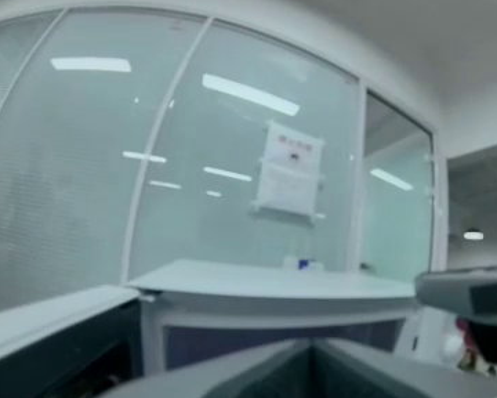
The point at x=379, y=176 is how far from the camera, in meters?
It's roughly 1.267 m from the lens.

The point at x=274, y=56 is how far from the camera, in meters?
It's roughly 1.204 m from the lens.

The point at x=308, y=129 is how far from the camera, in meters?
It's roughly 1.128 m from the lens.

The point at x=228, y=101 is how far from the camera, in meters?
It's roughly 1.084 m from the lens.

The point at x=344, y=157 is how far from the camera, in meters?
It's roughly 1.136 m from the lens.

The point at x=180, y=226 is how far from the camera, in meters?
It's roughly 0.930 m from the lens.

